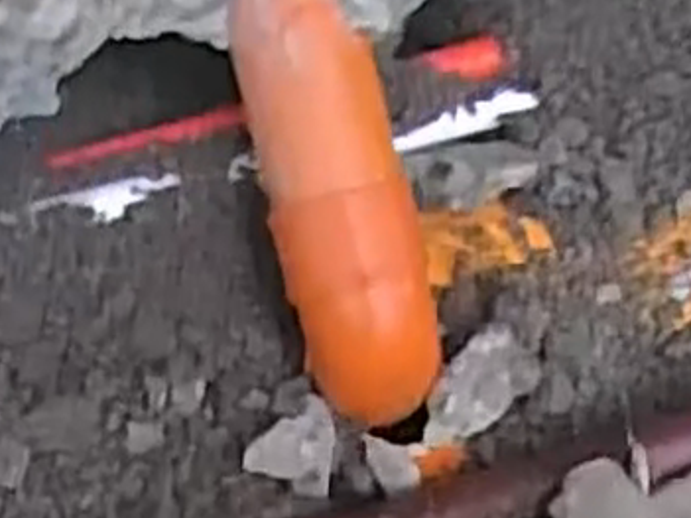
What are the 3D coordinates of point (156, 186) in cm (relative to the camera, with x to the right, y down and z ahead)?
(-8.3, -3.2, 61.5)

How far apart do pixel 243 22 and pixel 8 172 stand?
0.126m

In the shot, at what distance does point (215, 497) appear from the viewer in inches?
23.86

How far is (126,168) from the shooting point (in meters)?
0.620

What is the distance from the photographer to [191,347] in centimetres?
61.7

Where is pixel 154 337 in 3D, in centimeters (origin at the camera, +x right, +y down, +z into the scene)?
(-8.4, 3.5, 61.4)

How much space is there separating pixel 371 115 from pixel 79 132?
5.94 inches

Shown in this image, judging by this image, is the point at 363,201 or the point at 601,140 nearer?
the point at 363,201

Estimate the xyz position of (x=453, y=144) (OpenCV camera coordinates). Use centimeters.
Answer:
(5.0, -5.3, 65.5)

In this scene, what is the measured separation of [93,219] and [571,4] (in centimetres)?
23.8

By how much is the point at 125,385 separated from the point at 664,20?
298 millimetres

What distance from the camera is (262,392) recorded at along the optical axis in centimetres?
61.0

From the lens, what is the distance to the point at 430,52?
66.6cm

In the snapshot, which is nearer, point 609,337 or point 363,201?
point 363,201

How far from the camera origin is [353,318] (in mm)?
570

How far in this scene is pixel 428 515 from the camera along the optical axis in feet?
1.941

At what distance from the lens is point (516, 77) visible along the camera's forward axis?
65.3 cm

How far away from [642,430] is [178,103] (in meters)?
0.275

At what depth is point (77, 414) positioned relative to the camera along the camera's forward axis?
61.6cm

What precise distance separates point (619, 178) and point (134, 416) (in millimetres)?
251
